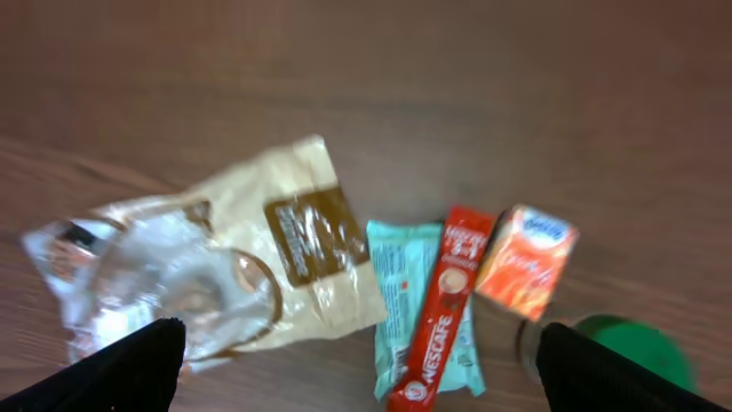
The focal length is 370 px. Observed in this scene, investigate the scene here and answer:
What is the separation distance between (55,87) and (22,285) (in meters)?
0.171

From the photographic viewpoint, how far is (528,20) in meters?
0.335

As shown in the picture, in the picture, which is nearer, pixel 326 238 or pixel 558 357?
pixel 558 357

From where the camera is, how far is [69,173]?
312mm

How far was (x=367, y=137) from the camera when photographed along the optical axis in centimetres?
31.8

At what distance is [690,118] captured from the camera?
1.055ft

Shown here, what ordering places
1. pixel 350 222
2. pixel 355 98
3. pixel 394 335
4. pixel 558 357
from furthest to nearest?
1. pixel 355 98
2. pixel 350 222
3. pixel 394 335
4. pixel 558 357

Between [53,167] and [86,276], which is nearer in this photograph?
[86,276]

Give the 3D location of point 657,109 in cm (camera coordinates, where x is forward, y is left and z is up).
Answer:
(32.3, -25.9, 8.4)

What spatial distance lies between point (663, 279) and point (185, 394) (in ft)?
1.293

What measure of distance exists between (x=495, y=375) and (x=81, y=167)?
0.382 metres

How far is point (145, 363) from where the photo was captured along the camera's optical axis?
0.080m

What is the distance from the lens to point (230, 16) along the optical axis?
33.4 cm

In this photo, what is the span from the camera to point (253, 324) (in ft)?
0.915

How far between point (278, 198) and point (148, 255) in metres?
0.110

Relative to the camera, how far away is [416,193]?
0.311 meters

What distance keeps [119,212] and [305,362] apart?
0.626 feet

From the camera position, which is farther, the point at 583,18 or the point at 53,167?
the point at 583,18

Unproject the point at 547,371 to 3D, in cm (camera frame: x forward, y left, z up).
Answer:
(9.0, -4.5, -4.1)

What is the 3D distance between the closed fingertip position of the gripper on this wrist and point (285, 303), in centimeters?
19.3

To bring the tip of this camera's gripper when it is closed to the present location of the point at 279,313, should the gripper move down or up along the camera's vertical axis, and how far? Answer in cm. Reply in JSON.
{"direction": "down", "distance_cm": 4.6}

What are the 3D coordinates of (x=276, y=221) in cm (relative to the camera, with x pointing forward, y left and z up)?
(28.5, 6.6, -1.3)

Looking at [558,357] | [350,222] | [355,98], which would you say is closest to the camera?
[558,357]

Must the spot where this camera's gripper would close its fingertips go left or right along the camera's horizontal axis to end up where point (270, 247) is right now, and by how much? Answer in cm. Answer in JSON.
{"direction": "left", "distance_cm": 6.9}

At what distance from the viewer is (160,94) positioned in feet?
1.060

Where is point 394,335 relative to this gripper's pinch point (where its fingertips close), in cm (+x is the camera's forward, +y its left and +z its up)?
(17.7, -2.3, -6.2)

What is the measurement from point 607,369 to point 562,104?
0.308m
